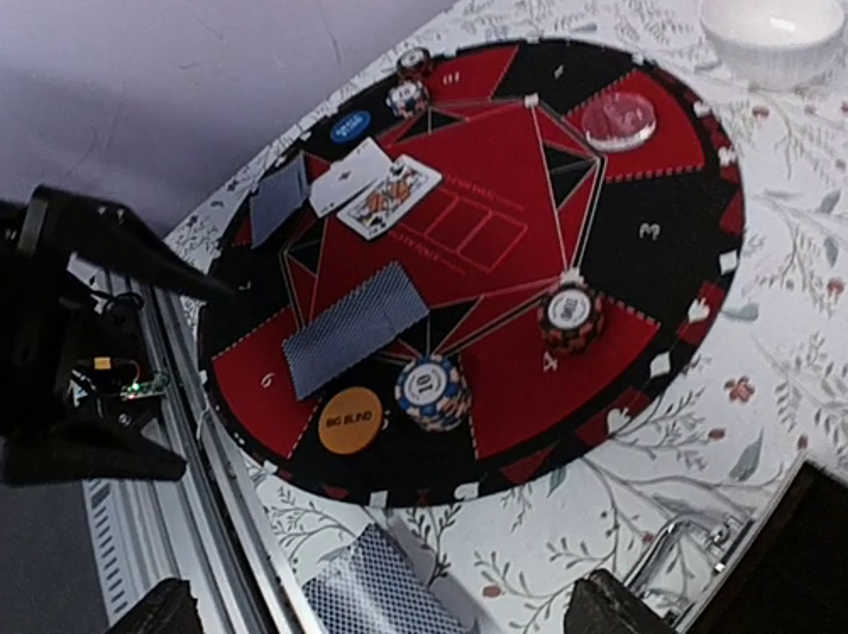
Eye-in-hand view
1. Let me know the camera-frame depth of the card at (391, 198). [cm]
49
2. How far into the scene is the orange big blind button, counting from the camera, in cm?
38
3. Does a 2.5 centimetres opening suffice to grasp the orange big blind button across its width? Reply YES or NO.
NO
